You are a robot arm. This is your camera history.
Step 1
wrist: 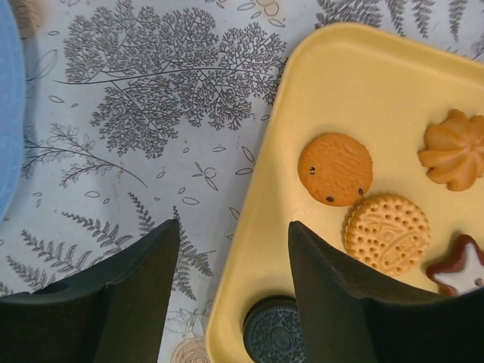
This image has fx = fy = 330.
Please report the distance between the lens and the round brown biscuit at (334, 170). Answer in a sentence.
The round brown biscuit at (334, 170) sits about 18.6 centimetres away.
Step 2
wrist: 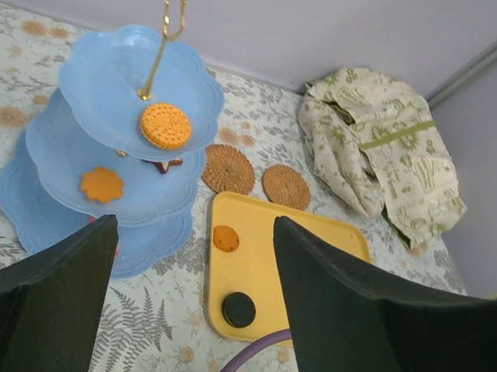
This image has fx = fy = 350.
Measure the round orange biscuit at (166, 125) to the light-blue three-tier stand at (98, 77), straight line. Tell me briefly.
8.0 centimetres or so.
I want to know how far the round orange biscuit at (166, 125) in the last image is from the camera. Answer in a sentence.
Its depth is about 31.6 centimetres.
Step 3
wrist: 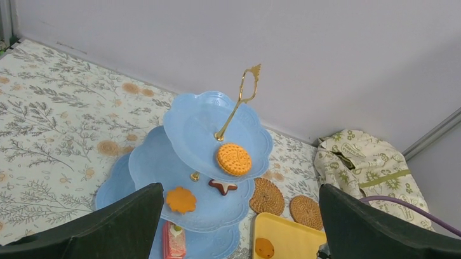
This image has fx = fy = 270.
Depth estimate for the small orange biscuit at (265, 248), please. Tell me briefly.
Depth: 53.3 centimetres.
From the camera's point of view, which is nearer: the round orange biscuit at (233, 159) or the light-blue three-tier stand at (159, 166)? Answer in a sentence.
The nearer one is the round orange biscuit.
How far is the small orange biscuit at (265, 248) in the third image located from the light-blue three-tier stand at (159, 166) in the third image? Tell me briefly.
26.4 centimetres or so.
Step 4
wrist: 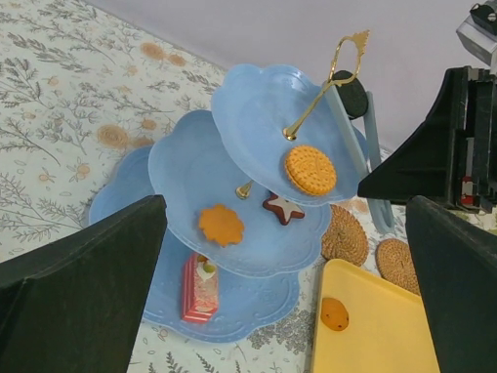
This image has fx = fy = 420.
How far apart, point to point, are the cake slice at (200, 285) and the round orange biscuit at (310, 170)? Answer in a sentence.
It comes to 17.6 centimetres.
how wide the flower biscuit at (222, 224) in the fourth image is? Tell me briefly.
Around 4.2 centimetres across.
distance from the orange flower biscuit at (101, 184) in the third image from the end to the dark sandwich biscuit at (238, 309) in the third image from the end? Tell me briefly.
approx 24.8 centimetres
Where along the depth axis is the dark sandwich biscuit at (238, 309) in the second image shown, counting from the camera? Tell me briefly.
About 46.7 centimetres.
